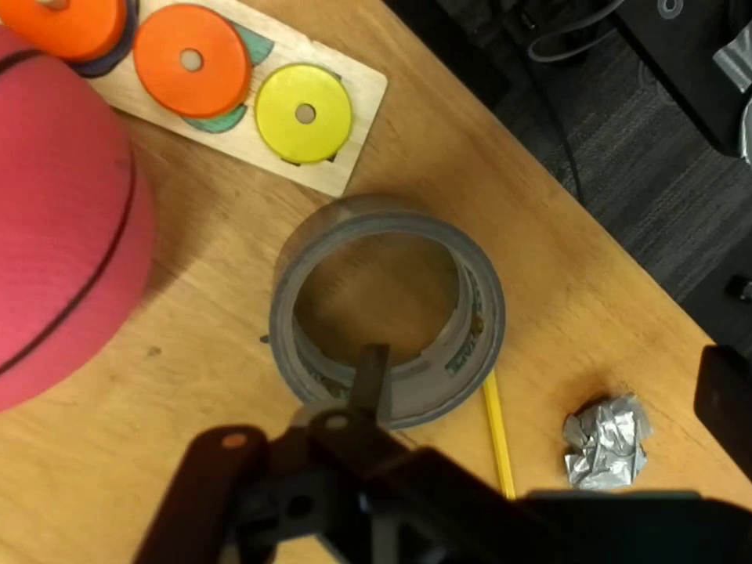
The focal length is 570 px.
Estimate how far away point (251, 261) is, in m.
0.25
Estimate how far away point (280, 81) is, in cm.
21.2
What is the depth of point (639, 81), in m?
1.21
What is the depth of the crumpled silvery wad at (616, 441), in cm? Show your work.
True span ≈ 4.0 cm
Opposite edges: (568, 448), (646, 438)
Span in the image = √((646 − 568)² + (448 − 438)²) = 79 px
Depth = focal length × true span / span in the image = 570 × 4.0 / 79 = 28.9 cm
